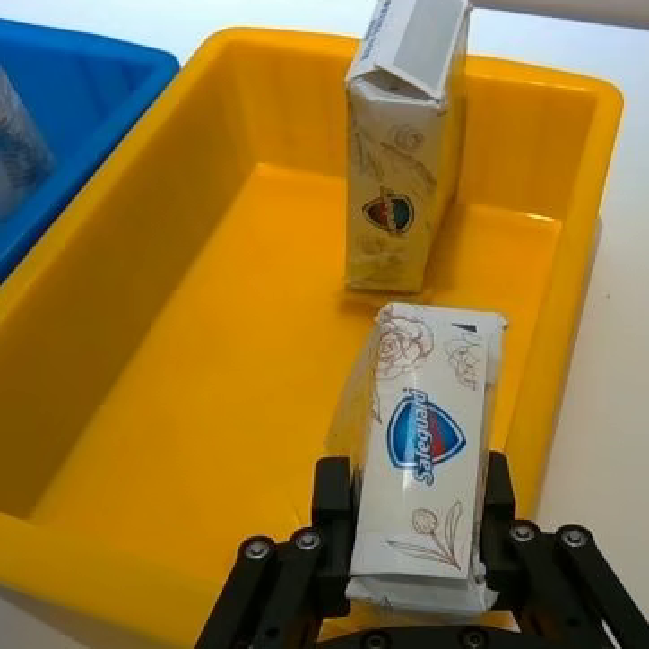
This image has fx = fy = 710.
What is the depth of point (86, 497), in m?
0.260
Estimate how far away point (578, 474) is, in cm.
26.3
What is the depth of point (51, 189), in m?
0.261
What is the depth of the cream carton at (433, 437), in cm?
15.3
